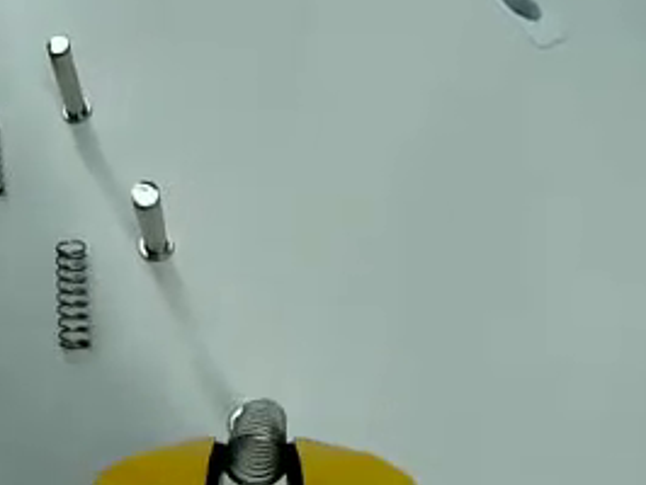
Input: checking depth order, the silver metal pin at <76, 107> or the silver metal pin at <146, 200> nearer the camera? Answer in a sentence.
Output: The silver metal pin at <146, 200> sits closer.
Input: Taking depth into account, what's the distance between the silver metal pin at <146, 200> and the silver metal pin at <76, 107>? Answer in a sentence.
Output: It comes to 0.106 meters.
